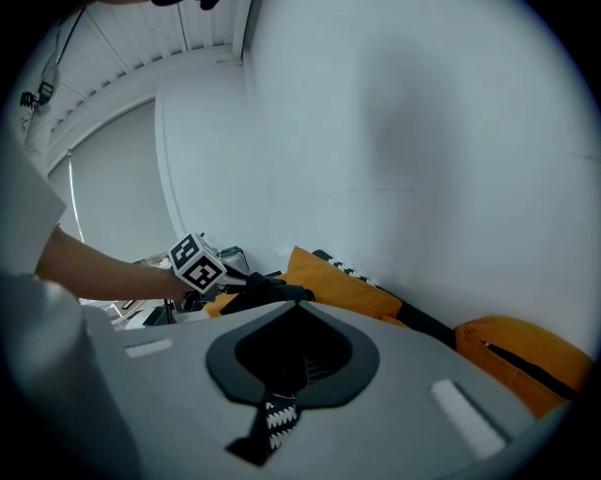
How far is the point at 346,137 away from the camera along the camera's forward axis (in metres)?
0.367

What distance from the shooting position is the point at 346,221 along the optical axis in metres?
0.498

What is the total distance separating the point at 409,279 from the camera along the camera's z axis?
30.7 cm

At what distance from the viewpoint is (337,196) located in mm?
498

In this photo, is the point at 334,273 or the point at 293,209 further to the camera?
the point at 293,209

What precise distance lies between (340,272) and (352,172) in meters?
0.321

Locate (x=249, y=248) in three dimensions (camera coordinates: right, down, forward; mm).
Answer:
(-562, 126, 1510)

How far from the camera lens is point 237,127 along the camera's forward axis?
1152mm

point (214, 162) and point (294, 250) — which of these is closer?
point (294, 250)

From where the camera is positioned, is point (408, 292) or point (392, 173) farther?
point (408, 292)

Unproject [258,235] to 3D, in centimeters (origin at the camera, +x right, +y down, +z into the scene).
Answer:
(-45.3, -1.9, 150.9)

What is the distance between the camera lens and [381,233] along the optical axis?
365 mm

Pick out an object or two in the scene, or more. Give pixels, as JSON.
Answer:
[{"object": "backpack", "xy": [264, 292]}]

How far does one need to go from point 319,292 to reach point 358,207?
0.287m

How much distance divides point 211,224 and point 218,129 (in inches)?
38.30

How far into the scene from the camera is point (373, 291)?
30.5 cm

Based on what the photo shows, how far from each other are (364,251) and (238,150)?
4.780 ft

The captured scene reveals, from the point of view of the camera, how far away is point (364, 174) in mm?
358
